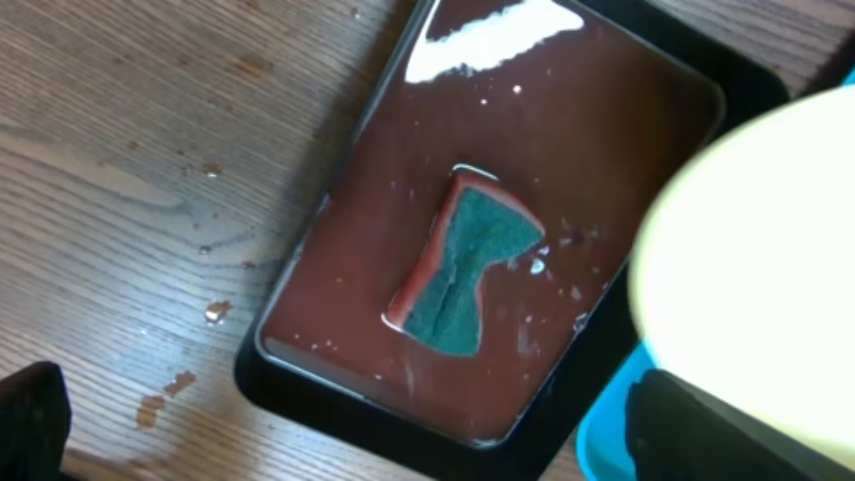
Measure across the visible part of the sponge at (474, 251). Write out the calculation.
Actual size ≈ 9.4 cm
Endpoints: (429, 344), (505, 191)
Apparent size = √((505 − 429)² + (344 − 191)²) = 171 px
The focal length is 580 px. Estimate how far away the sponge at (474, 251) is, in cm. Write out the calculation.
Distance = focal length × actual size ÷ apparent size = 580 × 9.4 ÷ 171 = 31.9 cm
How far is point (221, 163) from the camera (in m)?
0.32
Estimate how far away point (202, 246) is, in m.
0.33
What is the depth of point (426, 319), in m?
0.32
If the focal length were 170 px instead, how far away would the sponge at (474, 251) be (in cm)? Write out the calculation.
Distance = focal length × actual size ÷ apparent size = 170 × 9.4 ÷ 171 = 9.3 cm
